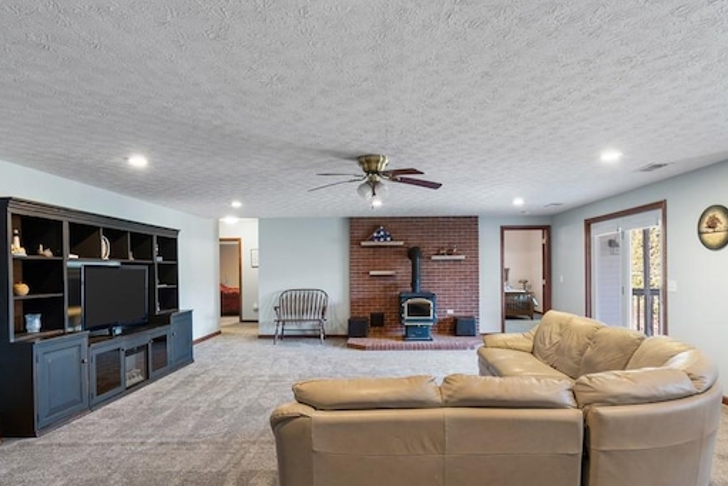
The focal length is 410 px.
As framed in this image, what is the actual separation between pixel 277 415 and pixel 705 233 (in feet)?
14.4

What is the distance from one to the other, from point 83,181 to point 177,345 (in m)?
2.22

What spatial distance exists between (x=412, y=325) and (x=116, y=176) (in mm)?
4718

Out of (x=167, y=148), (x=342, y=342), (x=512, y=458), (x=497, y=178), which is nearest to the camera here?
(x=512, y=458)

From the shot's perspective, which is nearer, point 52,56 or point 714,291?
point 52,56

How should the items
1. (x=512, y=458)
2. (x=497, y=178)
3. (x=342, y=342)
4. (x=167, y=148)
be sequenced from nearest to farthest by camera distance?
(x=512, y=458), (x=167, y=148), (x=497, y=178), (x=342, y=342)

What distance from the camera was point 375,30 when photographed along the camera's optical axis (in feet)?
5.63

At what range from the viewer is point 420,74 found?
6.90ft

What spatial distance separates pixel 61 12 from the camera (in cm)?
159

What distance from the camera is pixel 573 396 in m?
1.74

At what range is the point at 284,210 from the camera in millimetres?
6690

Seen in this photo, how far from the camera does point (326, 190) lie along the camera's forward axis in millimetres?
5091

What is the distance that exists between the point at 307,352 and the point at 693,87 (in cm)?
549

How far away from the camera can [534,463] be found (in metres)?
1.63

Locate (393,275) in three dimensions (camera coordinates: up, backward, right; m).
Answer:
(-0.63, -7.69, 0.56)

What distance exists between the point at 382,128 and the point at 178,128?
4.55ft

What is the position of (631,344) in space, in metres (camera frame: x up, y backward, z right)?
(-0.74, -2.91, 1.94)

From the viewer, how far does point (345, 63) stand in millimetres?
1985

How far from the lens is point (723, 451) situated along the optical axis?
2.74 meters

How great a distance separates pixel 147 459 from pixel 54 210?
2322 mm

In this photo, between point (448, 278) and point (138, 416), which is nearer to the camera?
point (138, 416)

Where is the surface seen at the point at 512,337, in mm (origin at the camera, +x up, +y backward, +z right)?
(-1026, -4389, 1607)

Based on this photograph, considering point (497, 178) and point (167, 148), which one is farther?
point (497, 178)
